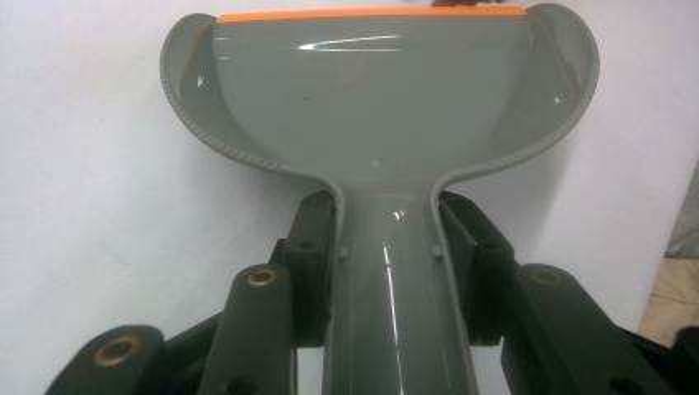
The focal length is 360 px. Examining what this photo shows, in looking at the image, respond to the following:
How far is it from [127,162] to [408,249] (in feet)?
0.501

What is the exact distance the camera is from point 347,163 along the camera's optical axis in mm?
154

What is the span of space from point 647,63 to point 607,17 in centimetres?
4.2

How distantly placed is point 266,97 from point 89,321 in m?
0.122

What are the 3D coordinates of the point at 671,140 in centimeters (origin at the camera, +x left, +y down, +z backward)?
(-16.4, -2.9, -18.1)

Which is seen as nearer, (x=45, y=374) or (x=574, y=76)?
(x=45, y=374)

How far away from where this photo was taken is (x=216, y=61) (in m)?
0.184

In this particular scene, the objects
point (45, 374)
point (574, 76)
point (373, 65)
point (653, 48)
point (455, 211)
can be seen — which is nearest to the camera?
point (455, 211)

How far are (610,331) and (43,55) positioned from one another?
0.961 feet

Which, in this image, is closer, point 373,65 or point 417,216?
point 417,216

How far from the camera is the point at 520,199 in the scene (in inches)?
6.48

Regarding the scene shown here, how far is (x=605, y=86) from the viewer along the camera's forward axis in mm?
198

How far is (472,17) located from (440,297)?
0.177m

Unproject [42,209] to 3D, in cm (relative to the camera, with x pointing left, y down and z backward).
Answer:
(14.2, 0.6, -16.3)

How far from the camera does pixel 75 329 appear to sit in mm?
139

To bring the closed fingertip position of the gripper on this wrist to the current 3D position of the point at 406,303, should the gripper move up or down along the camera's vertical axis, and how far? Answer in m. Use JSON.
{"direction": "down", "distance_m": 0.018}

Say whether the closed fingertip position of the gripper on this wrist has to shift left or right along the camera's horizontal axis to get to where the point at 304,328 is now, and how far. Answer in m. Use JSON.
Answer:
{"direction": "left", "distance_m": 0.020}

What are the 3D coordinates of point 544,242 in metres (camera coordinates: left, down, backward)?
(-0.085, 0.020, -0.155)

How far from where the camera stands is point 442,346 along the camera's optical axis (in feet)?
0.253

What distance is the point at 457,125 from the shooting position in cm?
17.1

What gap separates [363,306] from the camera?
0.086 metres

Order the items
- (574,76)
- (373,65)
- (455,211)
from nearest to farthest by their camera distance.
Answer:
(455,211) < (574,76) < (373,65)

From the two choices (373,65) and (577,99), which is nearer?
(577,99)

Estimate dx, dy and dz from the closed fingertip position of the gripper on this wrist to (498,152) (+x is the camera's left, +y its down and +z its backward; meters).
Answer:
(-0.047, -0.025, -0.022)

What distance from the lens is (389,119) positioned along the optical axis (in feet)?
0.567

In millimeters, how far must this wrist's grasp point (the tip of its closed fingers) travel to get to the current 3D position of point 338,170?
42

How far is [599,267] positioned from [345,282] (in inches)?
4.81
